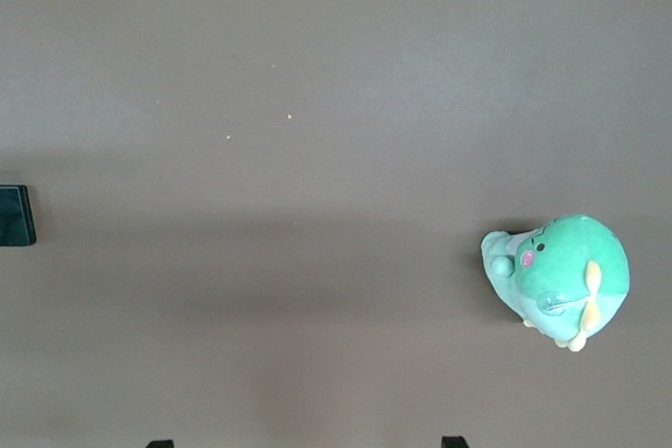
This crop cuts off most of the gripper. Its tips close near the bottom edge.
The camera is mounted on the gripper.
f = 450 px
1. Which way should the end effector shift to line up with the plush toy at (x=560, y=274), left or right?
right
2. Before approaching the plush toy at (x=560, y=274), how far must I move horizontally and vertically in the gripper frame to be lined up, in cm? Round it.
right by 22 centimeters and up by 4 centimeters
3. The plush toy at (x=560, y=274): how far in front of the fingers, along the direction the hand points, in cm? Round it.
26 centimeters
